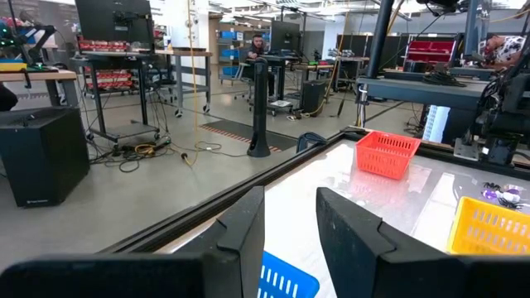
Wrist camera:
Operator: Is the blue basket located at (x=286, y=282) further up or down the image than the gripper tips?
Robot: The blue basket located at (x=286, y=282) is further down in the image.
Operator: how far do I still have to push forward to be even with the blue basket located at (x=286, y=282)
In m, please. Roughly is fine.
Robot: Counting only the direction the gripper points, the blue basket located at (x=286, y=282) is ahead of the jaw tips by 0.09 metres.
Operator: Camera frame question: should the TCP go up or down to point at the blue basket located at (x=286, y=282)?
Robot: In the camera picture, the jaws need to travel toward the blue basket located at (x=286, y=282) by going down.
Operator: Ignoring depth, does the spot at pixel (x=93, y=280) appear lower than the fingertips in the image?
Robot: Yes.
